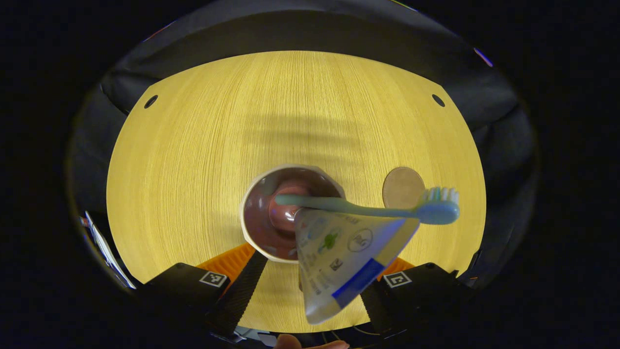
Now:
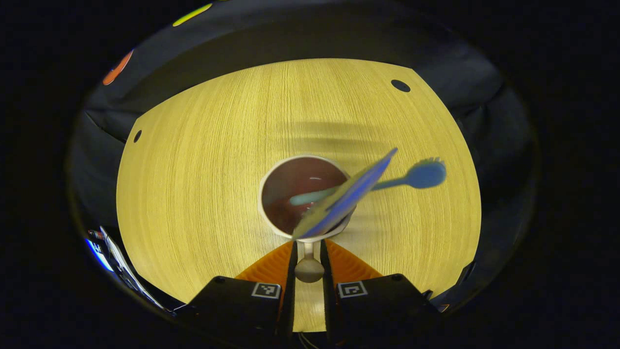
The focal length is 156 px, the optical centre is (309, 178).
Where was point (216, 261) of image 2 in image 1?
[189, 188]
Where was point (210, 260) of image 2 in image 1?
[183, 189]
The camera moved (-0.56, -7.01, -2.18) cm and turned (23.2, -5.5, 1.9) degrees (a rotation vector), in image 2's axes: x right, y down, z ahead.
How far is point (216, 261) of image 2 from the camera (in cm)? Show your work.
Match in image 1: (189, 188)
Lens distortion: too large to triangulate
Estimated depth ≈ 22.8 cm
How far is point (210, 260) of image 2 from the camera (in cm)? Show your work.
Match in image 1: (183, 189)
Lens distortion: too large to triangulate
Estimated depth ≈ 22.7 cm
